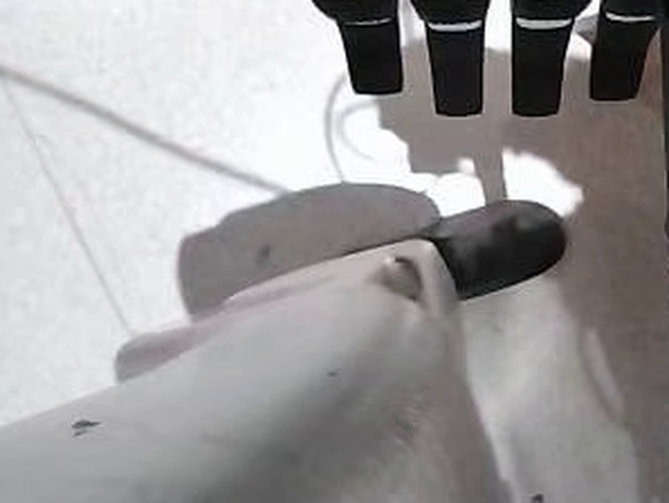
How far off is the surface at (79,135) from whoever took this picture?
Looking through the camera, the surface at (79,135) is about 21.7 inches away.
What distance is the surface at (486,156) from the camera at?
The surface at (486,156) has a depth from the camera of 20.5 inches.
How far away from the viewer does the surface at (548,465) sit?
From the viewpoint of this photo, the surface at (548,465) is 21.8 inches away.
